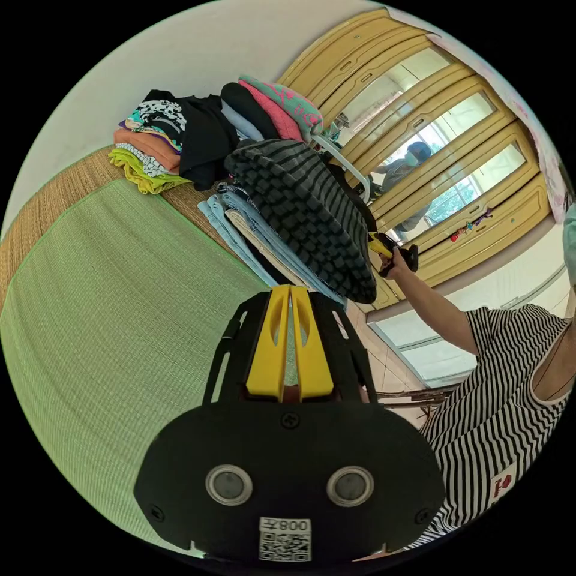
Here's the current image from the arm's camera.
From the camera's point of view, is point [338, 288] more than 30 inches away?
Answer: no
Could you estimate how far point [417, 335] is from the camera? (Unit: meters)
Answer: 1.305 meters
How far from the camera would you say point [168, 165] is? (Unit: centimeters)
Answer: 25.9 centimeters
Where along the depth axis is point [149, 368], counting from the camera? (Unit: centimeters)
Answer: 20.9 centimeters
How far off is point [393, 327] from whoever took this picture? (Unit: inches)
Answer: 54.6 inches
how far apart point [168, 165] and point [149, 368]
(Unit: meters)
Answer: 0.436 meters
